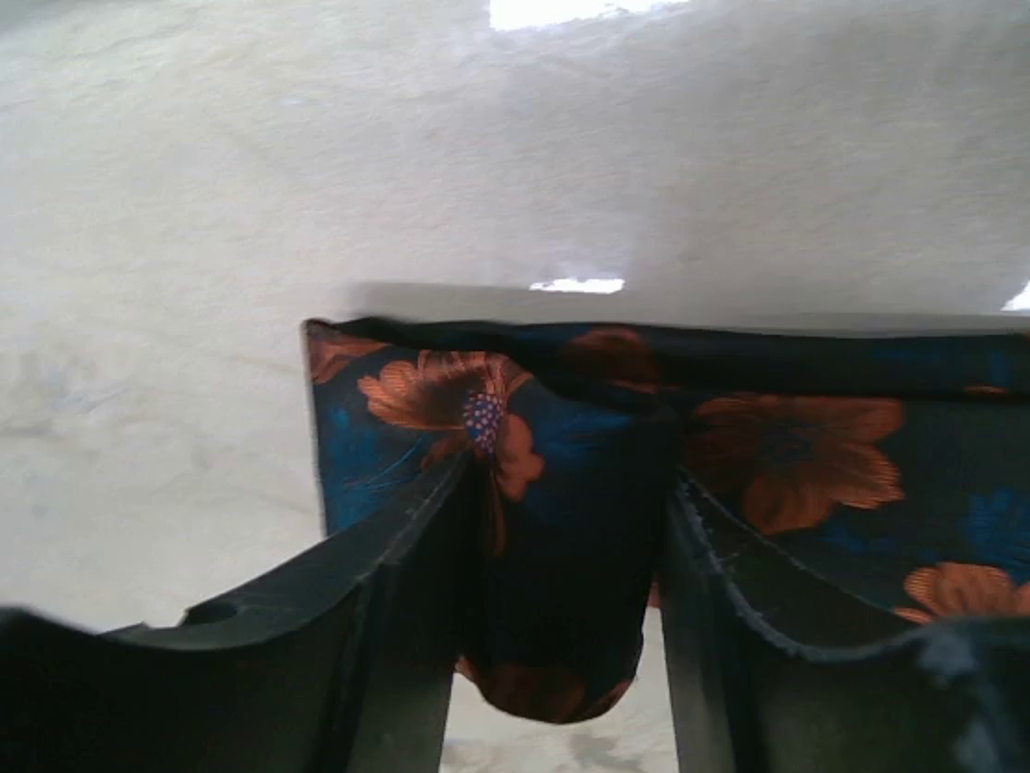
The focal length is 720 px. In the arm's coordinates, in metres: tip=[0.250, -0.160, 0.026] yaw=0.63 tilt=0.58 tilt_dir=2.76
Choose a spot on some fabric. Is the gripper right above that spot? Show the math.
Fabric: at (995, 474)
Going straight down, the gripper lands at: (563, 474)
Error right in the picture ≈ 0.079 m
Error up in the picture ≈ 0.013 m
Picture right, in the arm's axes = (cos(yaw), sin(yaw)) = (cos(0.63), sin(0.63)) = (0.808, 0.589)
Picture up, in the arm's axes = (-sin(yaw), cos(yaw)) = (-0.589, 0.808)
Move = error right × picture right + error up × picture up = 0.079 × (0.808, 0.589) + 0.013 × (-0.589, 0.808) = (0.056, 0.057) m
New position = tip + move = (0.250, -0.160) + (0.056, 0.057) = (0.306, -0.103) m
Length of the move = √(0.056² + 0.057²) = 0.080 m
Lined up (within 0.02 m)? 0.080 ≥ 0.02, so no
